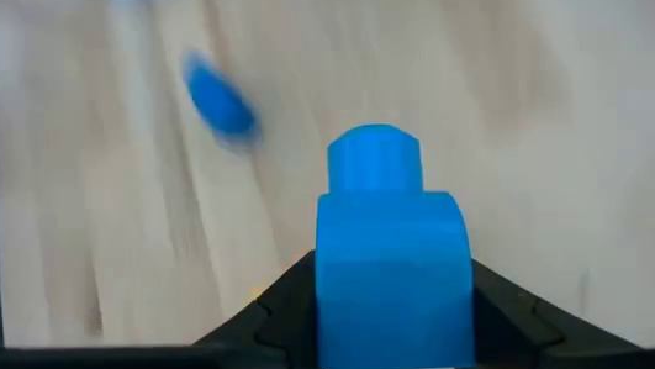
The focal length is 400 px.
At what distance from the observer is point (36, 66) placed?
0.34 metres

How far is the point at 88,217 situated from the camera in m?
0.30

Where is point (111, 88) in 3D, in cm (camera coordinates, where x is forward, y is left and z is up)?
(31.1, 16.5, 7.4)

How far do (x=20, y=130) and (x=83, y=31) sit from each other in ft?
0.32

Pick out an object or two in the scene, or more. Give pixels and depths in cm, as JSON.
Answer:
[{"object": "light blue brick", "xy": [390, 268], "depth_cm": 7.8}]

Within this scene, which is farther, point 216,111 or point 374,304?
point 216,111

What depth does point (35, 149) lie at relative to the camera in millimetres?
326

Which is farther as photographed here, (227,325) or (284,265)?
(284,265)

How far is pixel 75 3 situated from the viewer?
340 millimetres

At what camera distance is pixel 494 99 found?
21.9 centimetres

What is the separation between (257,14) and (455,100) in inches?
5.95

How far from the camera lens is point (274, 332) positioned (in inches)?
2.40

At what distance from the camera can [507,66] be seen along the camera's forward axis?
0.22 meters

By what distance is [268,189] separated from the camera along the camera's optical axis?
0.25m

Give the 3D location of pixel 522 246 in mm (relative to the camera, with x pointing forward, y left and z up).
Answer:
(201, -102, -32)

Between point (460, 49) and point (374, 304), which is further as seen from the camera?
point (460, 49)

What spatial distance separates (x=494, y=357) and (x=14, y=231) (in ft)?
1.22

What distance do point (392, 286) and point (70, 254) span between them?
299 millimetres
